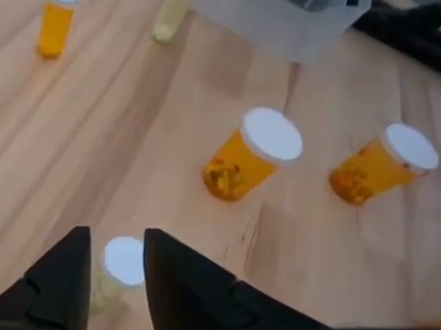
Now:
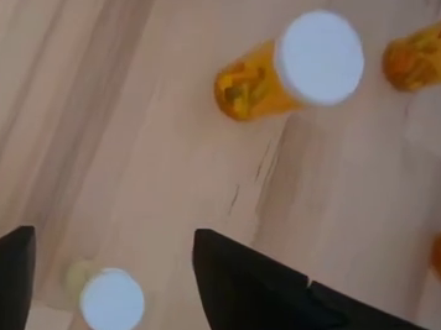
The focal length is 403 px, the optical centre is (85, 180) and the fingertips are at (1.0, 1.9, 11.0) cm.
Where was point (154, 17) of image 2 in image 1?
[157, 126]
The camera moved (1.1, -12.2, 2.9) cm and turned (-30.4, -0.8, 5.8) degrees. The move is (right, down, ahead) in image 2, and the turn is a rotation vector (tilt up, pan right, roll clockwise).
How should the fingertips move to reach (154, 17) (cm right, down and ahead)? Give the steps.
Match in image 1: (157, 126)
Lens distortion: small
Corrected for the turn = (157, 126) rotated by (30.4, 0.8, -5.8) degrees = (162, -146)
Parallax in y = -146 - 17 = -163 px
Pixels from centre = -146 - 180 = -326 px
Depth = (focal length * move down - pixels from centre * move ahead) / parallax = (403 * (-12.2) - (-326) * 2.9) / (-163) = (-4916.6 - (-945.4)) / (-163) = -3971.2 / (-163) = 24.4 cm
Right of the camera = (x - centre x) * depth / focal length = (154 - 85) * 24.4 / 403 = 4.2 cm
Down from the camera = (y - centre y) * depth / focal length = (17 - 180) * 24.4 / 403 = -9.9 cm
From the fingertips = (right, down, depth) - fingertips = (4.2, -9.9, 24.4) - (1.0, 1.9, 11.0) = (3.2, -11.8, 13.4) cm
Between the fingers? no
